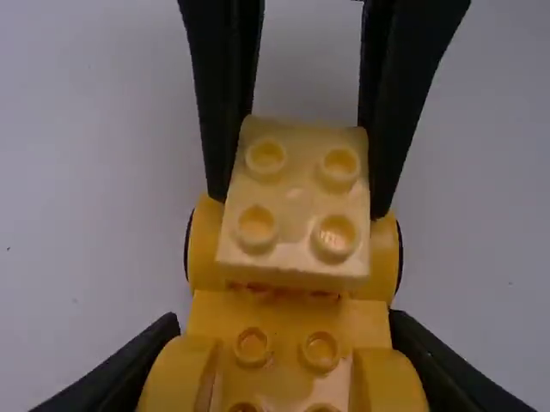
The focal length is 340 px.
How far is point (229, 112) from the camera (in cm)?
7.3
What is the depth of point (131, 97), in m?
0.165
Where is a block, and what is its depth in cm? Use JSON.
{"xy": [295, 231], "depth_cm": 7.2}
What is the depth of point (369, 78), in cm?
9.8
